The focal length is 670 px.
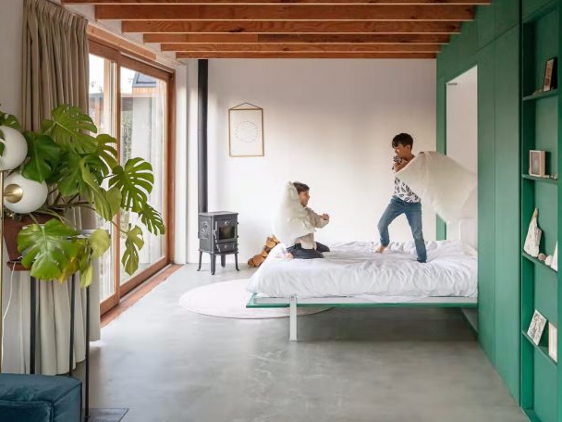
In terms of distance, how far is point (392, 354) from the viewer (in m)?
4.82

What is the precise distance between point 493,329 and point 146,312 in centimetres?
316

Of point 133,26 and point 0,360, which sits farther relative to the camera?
point 133,26

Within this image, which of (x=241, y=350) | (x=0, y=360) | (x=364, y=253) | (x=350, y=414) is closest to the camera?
(x=0, y=360)

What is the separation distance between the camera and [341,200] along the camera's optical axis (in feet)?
27.1

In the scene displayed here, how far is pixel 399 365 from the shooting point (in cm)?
459

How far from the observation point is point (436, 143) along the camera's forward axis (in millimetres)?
7646

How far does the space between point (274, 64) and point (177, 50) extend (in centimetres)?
145

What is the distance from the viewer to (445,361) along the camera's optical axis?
15.2ft

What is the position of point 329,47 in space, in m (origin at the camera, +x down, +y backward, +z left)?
(-1.68, -6.77, -0.50)

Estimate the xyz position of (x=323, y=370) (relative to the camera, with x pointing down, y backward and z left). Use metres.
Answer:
(1.07, -4.51, -0.29)

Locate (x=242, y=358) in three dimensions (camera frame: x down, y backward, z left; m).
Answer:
(1.04, -4.81, 0.26)

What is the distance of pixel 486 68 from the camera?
451 centimetres

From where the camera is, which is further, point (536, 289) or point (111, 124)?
point (111, 124)

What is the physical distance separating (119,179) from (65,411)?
1438 mm

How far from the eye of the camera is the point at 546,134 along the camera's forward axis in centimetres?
337

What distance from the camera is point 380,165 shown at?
819cm

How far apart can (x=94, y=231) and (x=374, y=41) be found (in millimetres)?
4107

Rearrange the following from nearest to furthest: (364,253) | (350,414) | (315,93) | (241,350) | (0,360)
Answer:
(0,360) → (350,414) → (241,350) → (364,253) → (315,93)

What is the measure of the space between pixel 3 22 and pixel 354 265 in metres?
3.02

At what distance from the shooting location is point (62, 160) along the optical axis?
10.5 feet

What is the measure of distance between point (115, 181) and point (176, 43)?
3.40 meters
